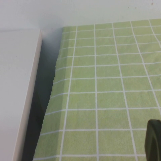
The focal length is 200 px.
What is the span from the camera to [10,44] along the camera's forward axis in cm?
54.6

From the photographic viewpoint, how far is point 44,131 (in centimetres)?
30.6

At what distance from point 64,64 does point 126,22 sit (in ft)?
0.785

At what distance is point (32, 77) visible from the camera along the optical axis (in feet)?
1.441

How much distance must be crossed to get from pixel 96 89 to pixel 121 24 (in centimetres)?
27.0

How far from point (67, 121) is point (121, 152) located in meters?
0.094

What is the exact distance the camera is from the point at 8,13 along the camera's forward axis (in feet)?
1.866

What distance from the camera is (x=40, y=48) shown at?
560 millimetres

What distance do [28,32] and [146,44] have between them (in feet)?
1.086

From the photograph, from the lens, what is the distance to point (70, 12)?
1.838ft

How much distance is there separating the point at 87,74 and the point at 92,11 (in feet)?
0.773

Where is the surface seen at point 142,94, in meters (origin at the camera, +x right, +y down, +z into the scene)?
(0.105, 0.024, 0.344)

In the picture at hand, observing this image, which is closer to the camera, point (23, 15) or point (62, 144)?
point (62, 144)

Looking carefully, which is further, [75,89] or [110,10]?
[110,10]

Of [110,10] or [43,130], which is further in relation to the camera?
[110,10]

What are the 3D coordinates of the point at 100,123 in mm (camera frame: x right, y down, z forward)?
(30, 65, 305)

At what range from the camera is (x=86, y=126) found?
0.304 m

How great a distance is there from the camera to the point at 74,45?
49.5cm

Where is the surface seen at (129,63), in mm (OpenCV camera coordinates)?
(101, -36, 416)

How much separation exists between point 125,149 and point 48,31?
0.433m

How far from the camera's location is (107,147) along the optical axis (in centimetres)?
27.3
